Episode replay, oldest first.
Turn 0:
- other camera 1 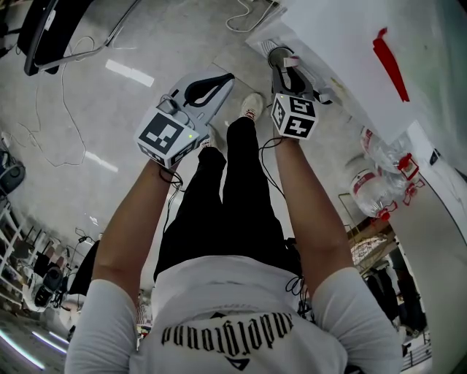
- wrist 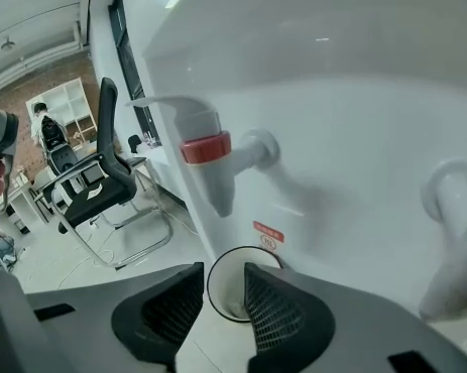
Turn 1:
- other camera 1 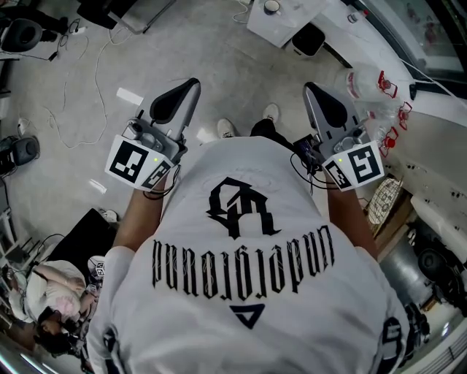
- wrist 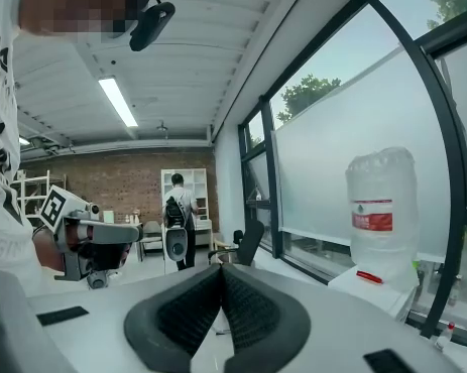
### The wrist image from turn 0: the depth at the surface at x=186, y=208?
123.4 cm

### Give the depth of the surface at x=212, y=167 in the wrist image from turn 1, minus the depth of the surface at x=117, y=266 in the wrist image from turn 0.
301.5 cm

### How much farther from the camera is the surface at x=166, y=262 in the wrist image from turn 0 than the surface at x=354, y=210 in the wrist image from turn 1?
30.3 cm

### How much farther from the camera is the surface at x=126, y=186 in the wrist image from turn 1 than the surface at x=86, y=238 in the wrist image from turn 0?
203.4 cm

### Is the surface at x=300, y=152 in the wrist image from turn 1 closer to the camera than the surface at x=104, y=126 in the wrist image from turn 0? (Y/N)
N

